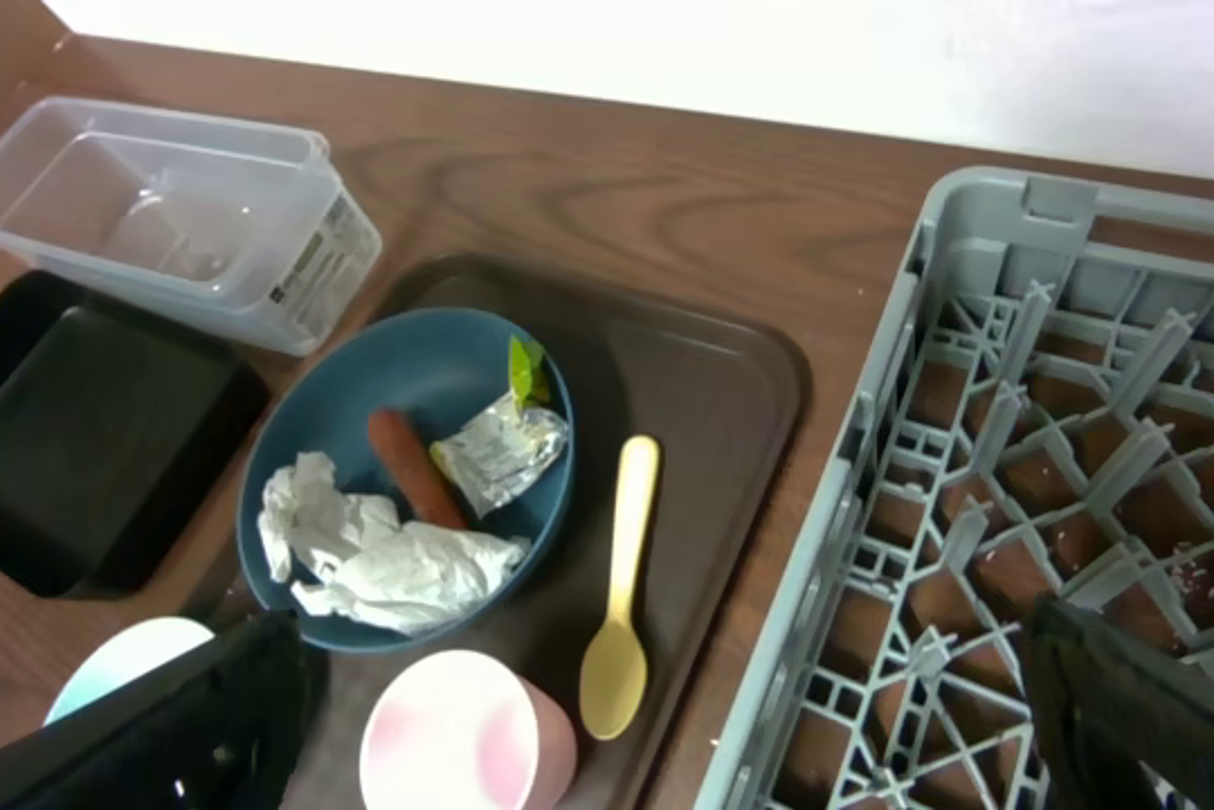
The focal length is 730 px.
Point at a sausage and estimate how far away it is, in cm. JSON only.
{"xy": [394, 439], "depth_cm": 43.3}
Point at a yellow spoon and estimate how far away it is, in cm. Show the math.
Location: (614, 664)
Opposite edges: (609, 739), (628, 438)
Apparent size = sqrt((628 - 609)^2 + (739 - 438)^2) = 302 px
True size: about 15.7 cm
Distance from the camera = focal length * true size / apparent size = 730 * 15.7 / 302 = 38.0 cm
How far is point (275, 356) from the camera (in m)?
0.528
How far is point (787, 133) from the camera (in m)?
0.514
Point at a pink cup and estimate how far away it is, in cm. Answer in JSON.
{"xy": [468, 741], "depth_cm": 29.3}
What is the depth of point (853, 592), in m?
0.359
